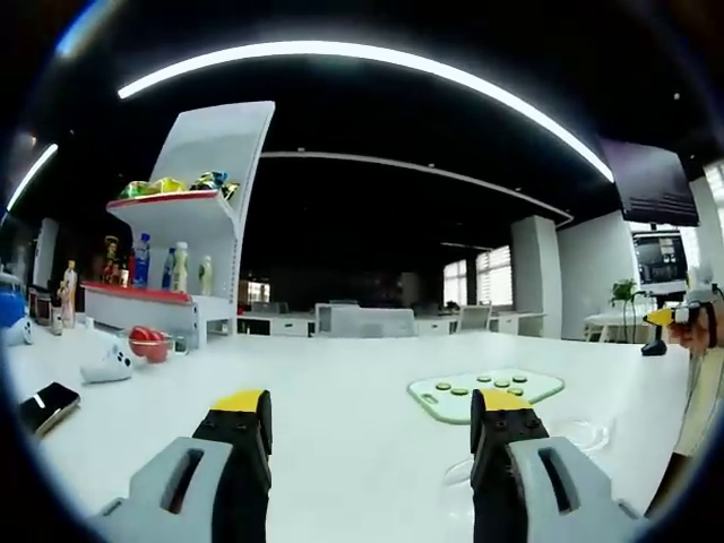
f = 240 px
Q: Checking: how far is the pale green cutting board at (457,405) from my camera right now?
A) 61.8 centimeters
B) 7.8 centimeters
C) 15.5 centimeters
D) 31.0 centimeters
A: D
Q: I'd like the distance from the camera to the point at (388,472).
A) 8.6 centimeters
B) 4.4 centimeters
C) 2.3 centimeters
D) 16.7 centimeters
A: D
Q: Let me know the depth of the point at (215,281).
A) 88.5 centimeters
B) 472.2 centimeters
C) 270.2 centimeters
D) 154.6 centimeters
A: A
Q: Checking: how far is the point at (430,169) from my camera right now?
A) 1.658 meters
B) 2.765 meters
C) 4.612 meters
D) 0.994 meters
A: B
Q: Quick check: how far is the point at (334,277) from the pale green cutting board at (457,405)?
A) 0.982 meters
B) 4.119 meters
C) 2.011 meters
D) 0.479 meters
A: B
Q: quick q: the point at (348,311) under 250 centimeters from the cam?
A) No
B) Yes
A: B
